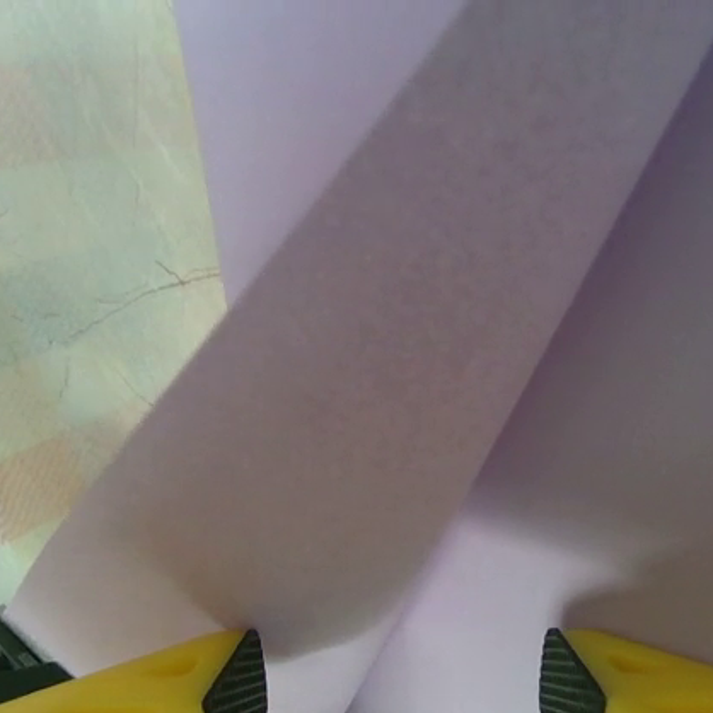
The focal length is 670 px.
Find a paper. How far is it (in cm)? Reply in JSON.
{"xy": [536, 256], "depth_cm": 7.0}
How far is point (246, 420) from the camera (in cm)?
9.4
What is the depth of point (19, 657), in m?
0.46
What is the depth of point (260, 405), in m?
0.09
